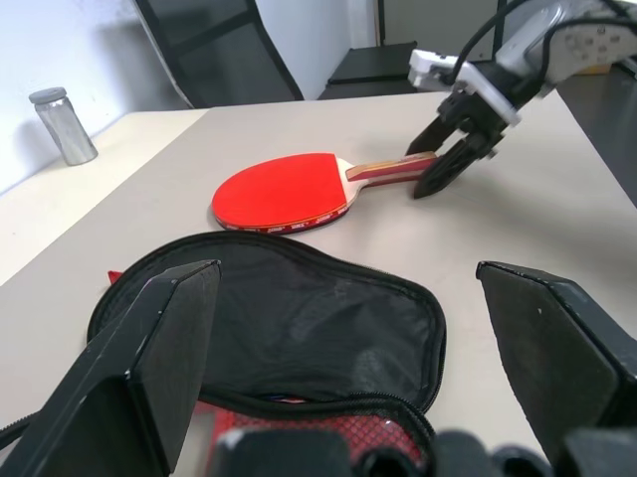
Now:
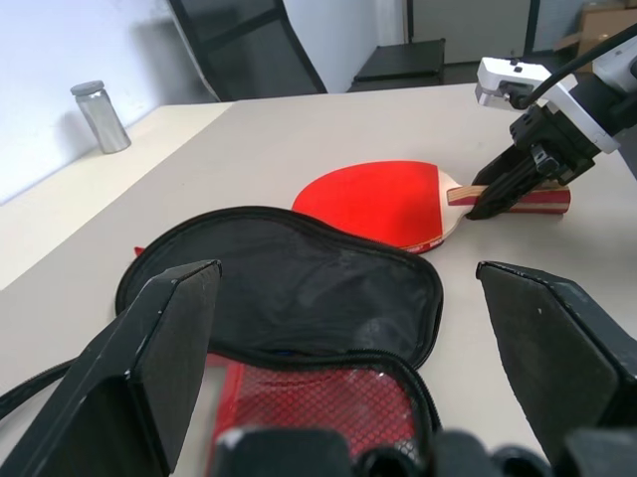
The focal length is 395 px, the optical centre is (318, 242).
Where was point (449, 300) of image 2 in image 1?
[452, 332]
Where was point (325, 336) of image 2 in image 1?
[323, 376]
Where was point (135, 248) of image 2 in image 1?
[109, 273]
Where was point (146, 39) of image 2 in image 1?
[112, 42]
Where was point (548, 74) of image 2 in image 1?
moved
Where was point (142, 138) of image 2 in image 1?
[110, 148]
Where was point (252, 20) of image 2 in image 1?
[224, 23]
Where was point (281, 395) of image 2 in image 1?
hidden
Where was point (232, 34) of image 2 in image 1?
[204, 37]
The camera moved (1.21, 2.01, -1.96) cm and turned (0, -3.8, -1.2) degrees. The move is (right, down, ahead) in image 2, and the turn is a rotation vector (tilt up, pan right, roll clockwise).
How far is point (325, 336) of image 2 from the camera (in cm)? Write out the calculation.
Match in image 1: (323, 376)
Lens distortion: small
With the camera's turn undone = (323, 376) rotated by (0, 3.8, 1.2) degrees = (346, 377)
Shift in y = 377 - 336 = 41 px
Pixels from centre = 377 - 242 = 135 px
Depth = (focal length × move down - pixels from centre × move ahead) / shift = (395 × 2.01 - 135 × (-1.96)) / 41 = (793.95 - (-264.6)) / 41 = 1058.55 / 41 = 25.8 cm
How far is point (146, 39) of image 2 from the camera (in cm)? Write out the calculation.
Match in image 1: (112, 42)
Lens distortion: small
With the camera's turn undone = (112, 42) rotated by (0, 3.8, 1.2) degrees = (148, 44)
Shift in y = 44 - 39 = 5 px, too small to triangulate
Estimated depth ≈ 76.3 cm
